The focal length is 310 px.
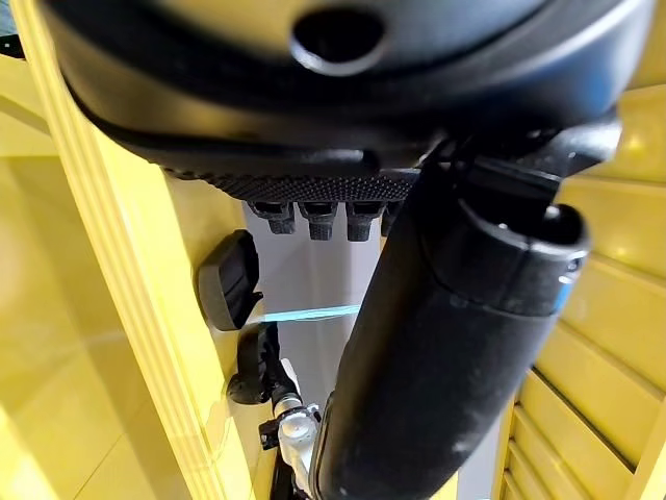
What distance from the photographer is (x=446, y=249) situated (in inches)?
2.35

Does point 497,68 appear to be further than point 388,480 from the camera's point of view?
No

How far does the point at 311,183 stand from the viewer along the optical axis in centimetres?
8.0

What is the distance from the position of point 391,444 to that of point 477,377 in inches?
1.23

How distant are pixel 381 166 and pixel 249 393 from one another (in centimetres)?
55.7

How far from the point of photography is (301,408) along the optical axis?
489mm

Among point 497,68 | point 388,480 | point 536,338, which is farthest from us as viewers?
point 388,480

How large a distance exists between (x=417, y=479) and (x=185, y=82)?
0.106 m

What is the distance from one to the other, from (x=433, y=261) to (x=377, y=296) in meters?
0.018

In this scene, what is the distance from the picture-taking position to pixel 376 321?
7.3 cm

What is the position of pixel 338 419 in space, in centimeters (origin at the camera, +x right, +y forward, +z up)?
(-0.3, 9.1, -4.5)

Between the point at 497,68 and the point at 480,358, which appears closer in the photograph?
the point at 497,68

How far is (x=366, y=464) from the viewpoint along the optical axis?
0.089 m

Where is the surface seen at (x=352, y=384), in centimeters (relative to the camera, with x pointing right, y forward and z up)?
(0.1, 8.2, -3.2)

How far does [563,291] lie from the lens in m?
0.061

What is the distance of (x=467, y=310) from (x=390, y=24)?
0.162ft

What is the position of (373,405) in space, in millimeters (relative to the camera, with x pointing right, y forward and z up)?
(6, 80, -36)

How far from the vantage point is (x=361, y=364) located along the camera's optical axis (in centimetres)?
7.8

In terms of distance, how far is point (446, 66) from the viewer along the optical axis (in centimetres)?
4.4

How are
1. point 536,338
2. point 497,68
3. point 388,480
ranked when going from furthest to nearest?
point 388,480 > point 536,338 > point 497,68

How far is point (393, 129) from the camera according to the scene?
52 mm

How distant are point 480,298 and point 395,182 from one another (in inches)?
1.28

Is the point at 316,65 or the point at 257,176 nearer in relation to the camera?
the point at 316,65
